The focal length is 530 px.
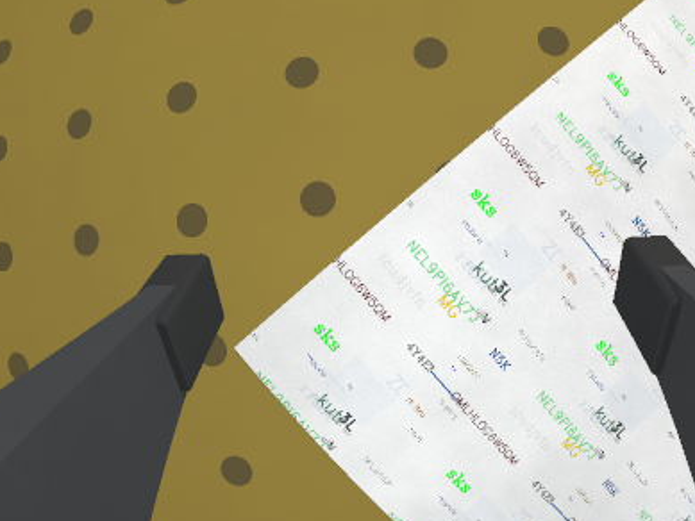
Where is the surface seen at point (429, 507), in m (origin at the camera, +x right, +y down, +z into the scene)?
(0.027, 0.087, 0.169)

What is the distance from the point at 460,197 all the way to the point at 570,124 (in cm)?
4.7

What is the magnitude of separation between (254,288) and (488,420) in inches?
3.55

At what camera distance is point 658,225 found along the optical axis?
0.161 metres

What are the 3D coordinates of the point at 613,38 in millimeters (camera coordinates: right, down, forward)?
(96, -81, 162)

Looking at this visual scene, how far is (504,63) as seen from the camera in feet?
0.545

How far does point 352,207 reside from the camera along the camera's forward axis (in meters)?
0.171

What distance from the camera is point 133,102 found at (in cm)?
17.9

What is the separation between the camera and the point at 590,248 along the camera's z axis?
163 millimetres

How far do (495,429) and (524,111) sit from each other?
0.109 m

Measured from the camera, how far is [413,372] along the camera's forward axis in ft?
0.555

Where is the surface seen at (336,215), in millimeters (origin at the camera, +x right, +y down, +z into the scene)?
(-4, -15, 172)

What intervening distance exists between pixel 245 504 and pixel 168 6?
0.187 m

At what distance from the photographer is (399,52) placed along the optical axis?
16.9 cm

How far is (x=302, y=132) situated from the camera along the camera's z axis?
6.80 inches

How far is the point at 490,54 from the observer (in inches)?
6.55
